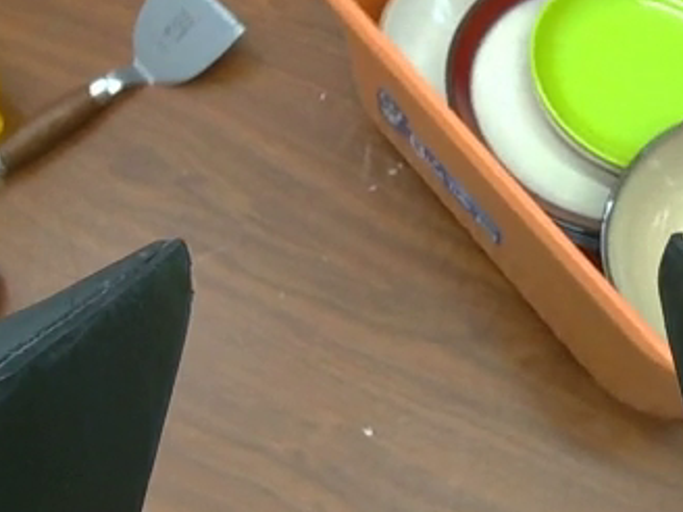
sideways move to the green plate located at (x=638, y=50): 5 inches right
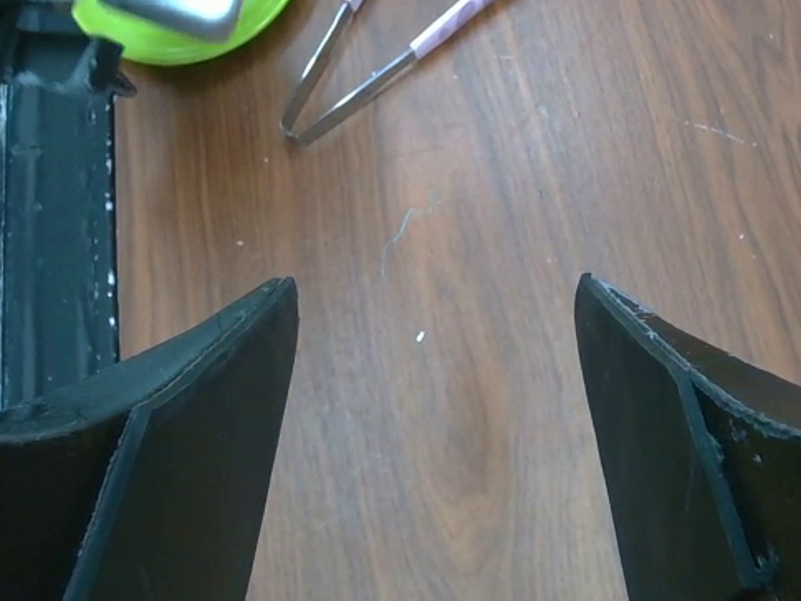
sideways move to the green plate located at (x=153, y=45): 7 inches left
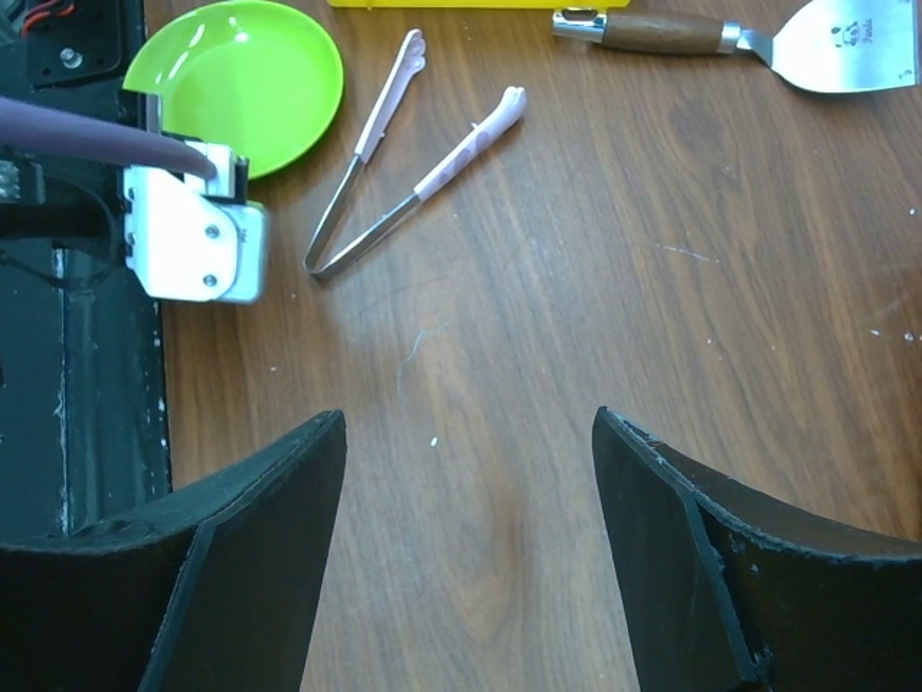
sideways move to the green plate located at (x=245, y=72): 6 inches left
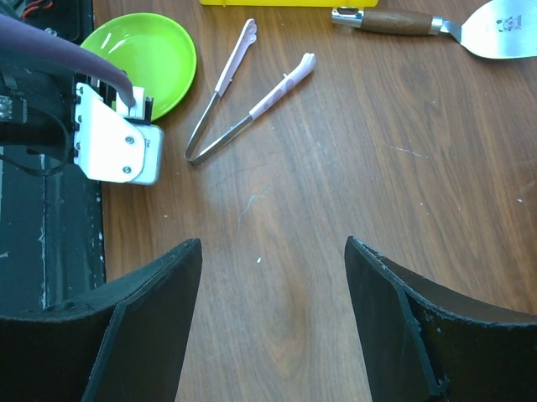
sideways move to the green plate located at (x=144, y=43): 6 inches left
